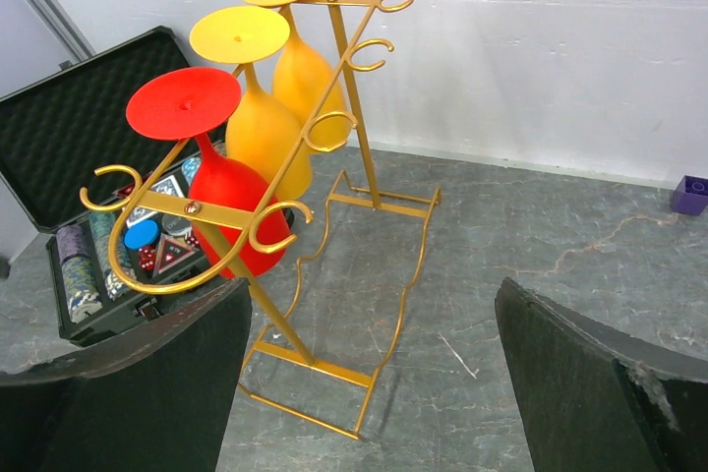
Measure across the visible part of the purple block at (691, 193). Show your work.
Physical size ≈ 5.0 cm
Edges: (688, 214), (695, 177)
Size in pixels = √((695 - 688)² + (214 - 177)²) = 38 px
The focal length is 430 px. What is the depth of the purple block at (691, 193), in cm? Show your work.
Distance = focal length × physical size / size in pixels = 430 × 5.0 / 38 = 56.6 cm
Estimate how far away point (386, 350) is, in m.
0.520
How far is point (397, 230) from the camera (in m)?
0.621
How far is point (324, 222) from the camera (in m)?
0.649
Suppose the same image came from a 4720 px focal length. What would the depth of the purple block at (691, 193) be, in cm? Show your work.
Distance = focal length × physical size / size in pixels = 4720 × 5.0 / 38 = 621.1 cm
